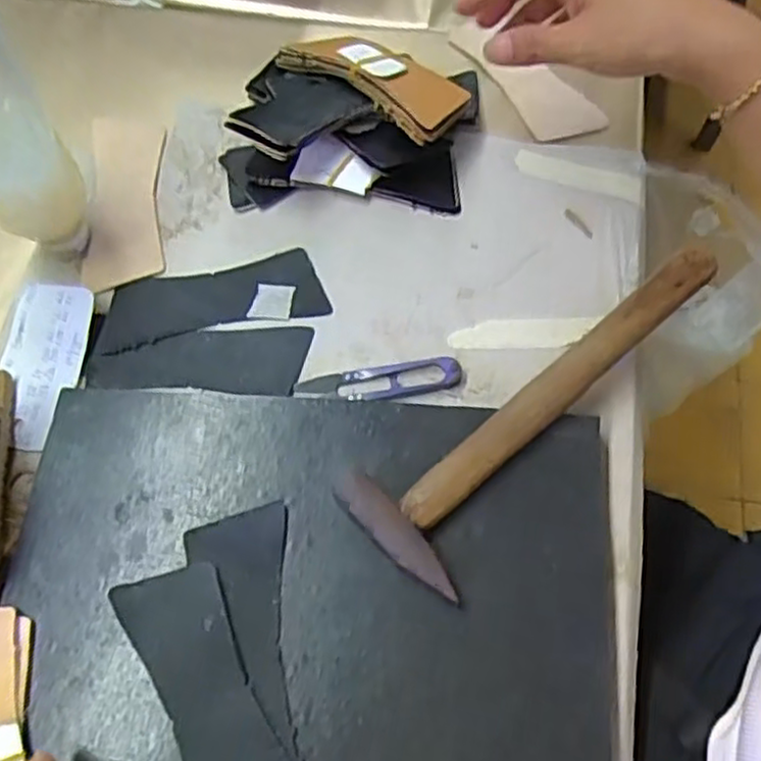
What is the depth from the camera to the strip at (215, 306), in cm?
47.5
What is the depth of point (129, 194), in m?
0.50
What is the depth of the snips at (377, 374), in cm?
44.4
